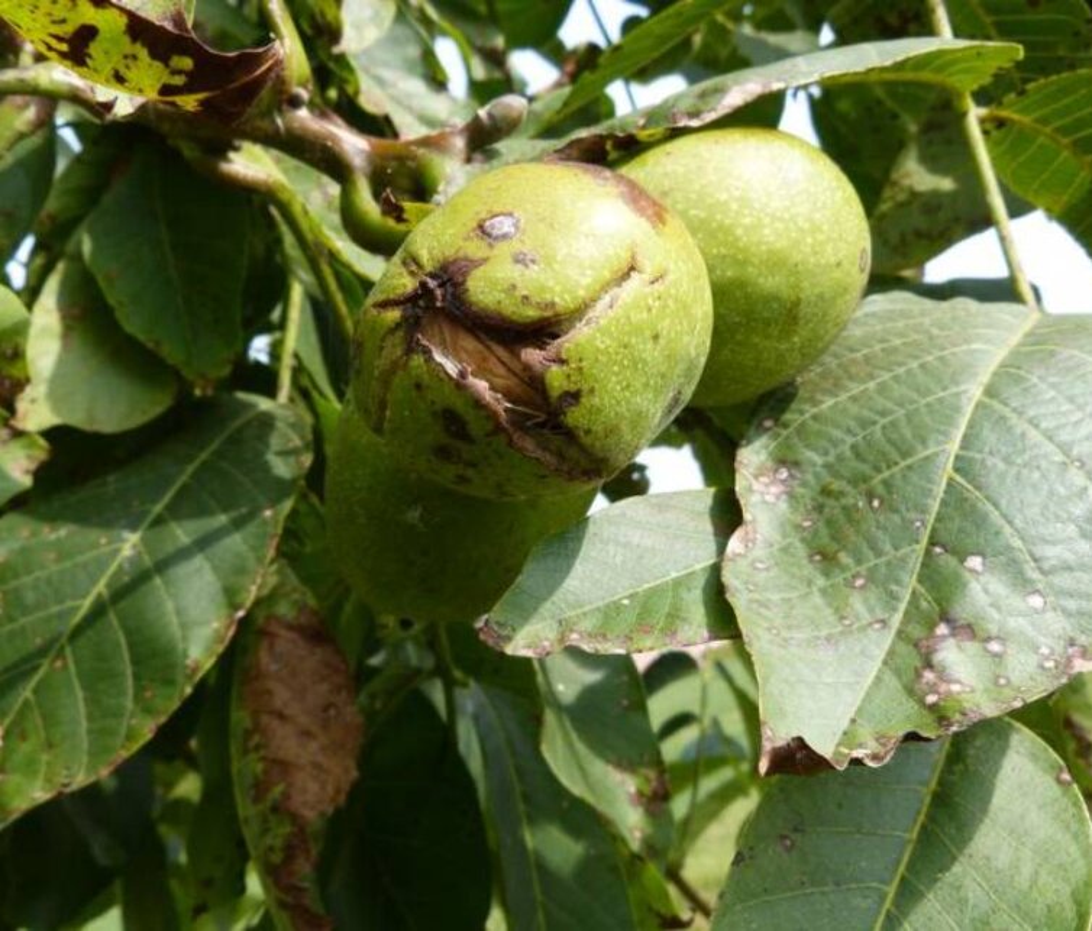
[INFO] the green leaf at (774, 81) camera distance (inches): 12.9
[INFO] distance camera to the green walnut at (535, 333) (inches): 11.0
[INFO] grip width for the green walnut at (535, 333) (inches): 1.7
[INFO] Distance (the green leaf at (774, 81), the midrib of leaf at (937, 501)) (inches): 2.5
